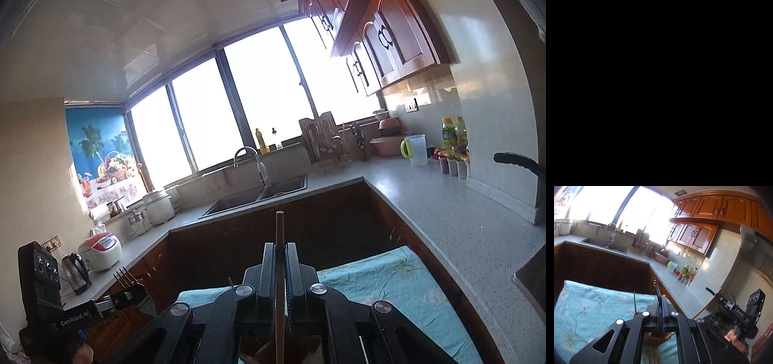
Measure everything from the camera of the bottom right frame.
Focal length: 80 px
The surface at (x=670, y=265) is at a depth of 50.9 in.
The camera's distance to the chopstick at (x=706, y=306) comes out to 7.5 in.
The surface at (x=694, y=235) is at a depth of 38.2 in.
The surface at (x=665, y=345) is at a depth of 12.2 in.
The distance of the chopstick at (x=706, y=306) from the surface at (x=634, y=244) is about 57.3 in.
Comparing the surface at (x=721, y=298) and the surface at (x=634, y=244), the smaller distance from the camera belongs to the surface at (x=721, y=298).
The direct distance between the surface at (x=614, y=243) and the surface at (x=665, y=345) works out to 63.6 in.
